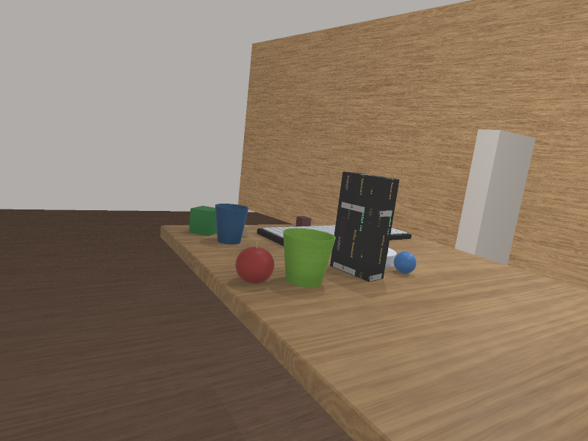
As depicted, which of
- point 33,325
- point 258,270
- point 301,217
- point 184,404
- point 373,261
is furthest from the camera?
point 33,325

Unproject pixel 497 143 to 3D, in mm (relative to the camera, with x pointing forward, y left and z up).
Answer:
(2494, -1317, 498)

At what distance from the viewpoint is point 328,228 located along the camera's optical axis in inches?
40.09

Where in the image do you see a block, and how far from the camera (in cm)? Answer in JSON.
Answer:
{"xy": [203, 220], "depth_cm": 86.2}

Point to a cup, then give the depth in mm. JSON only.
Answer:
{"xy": [230, 223], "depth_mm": 799}

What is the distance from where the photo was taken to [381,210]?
0.65 metres

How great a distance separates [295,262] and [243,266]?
3.25 inches

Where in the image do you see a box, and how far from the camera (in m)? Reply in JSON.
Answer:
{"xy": [364, 225], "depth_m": 0.677}

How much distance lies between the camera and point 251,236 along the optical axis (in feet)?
2.98

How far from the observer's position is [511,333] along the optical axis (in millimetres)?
527

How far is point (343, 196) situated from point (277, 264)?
0.18 m

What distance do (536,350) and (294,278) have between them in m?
0.34

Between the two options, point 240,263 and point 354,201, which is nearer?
point 240,263

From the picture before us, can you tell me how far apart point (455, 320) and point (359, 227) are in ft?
0.72

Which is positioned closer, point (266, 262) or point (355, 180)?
point (266, 262)

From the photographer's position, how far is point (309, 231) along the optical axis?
0.67m

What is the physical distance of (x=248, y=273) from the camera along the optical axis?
0.58 metres

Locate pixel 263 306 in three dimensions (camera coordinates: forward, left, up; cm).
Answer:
(52.2, 4.1, -11.6)

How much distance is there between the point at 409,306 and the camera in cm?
58.3

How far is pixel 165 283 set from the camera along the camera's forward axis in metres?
2.68

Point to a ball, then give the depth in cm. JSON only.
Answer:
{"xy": [405, 262], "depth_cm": 72.8}
